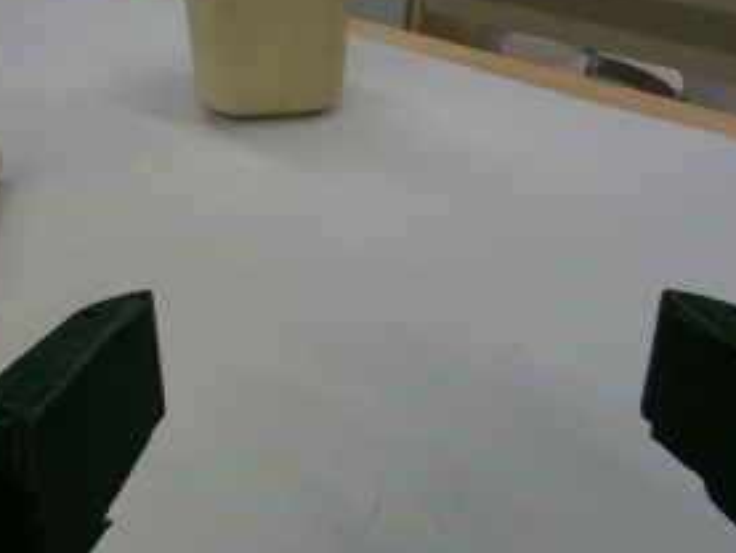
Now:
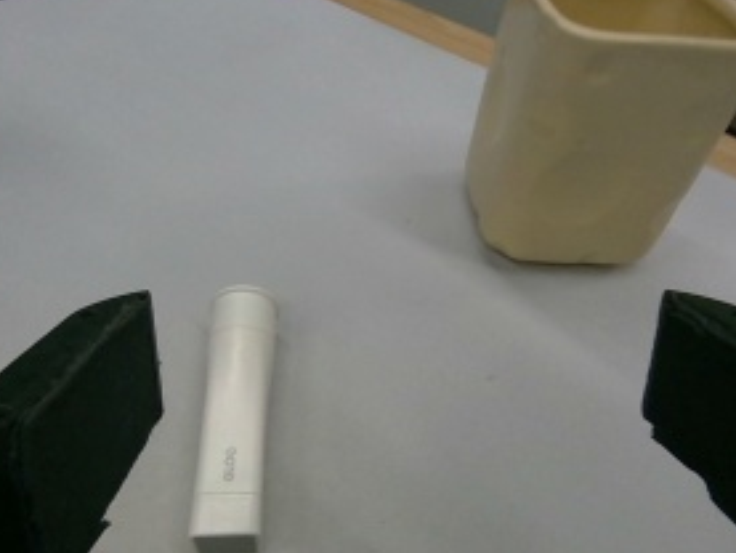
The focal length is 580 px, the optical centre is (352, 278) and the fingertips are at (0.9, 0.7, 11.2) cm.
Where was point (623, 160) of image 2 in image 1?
[272, 2]
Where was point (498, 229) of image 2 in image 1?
[207, 89]
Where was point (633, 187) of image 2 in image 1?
[292, 27]
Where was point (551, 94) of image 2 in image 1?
out of view
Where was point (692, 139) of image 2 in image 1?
out of view
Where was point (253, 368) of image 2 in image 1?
out of view
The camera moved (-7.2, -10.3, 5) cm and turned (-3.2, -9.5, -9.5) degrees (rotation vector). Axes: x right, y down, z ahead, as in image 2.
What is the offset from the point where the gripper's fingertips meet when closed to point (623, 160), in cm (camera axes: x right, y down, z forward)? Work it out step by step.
In image 1: (272, 2)
Lens distortion: small
With the camera's turn undone = (272, 2) rotated by (3.2, 9.5, 9.5) degrees = (418, -40)
Parallax in x = 418 - 623 = -205 px
Pixels from centre = 418 - 352 = 66 px
Depth = (focal length * move right - pixels from centre * move ahead) / parallax = (580 * (-7.2) - 66 * 5) / (-205) = (-4176 - 330) / (-205) = -4506 / (-205) = 22.0 cm
Right of the camera = (x - centre x) * depth / focal length = (623 - 352) * 22.0 / 580 = 10.3 cm
Down from the camera = (y - centre y) * depth / focal length = (160 - 278) * 22.0 / 580 = -4.5 cm
From the fingertips = (right, down, depth) - fingertips = (10.3, -4.5, 22.0) - (0.9, 0.7, 11.2) = (9.4, -5.2, 10.8) cm
If I closed now, would that point be between the fingertips? no
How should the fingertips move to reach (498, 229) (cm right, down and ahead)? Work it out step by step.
In image 1: (207, 89)
Lens distortion: small
With the camera's turn undone = (207, 89) rotated by (3.2, 9.5, 9.5) degrees = (339, 44)
Parallax in y = 44 - 229 = -185 px
Pixels from centre = 44 - 278 = -234 px
Depth = (focal length * move down - pixels from centre * move ahead) / parallax = (580 * (-10.3) - (-234) * 5) / (-185) = (-5974 - (-1170)) / (-185) = -4804 / (-185) = 26.0 cm
Right of the camera = (x - centre x) * depth / focal length = (498 - 352) * 26.0 / 580 = 6.5 cm
Down from the camera = (y - centre y) * depth / focal length = (229 - 278) * 26.0 / 580 = -2.2 cm
From the fingertips = (right, down, depth) - fingertips = (6.5, -2.2, 26.0) - (0.9, 0.7, 11.2) = (5.6, -2.9, 14.8) cm
If I closed now, would that point be between the fingertips? no
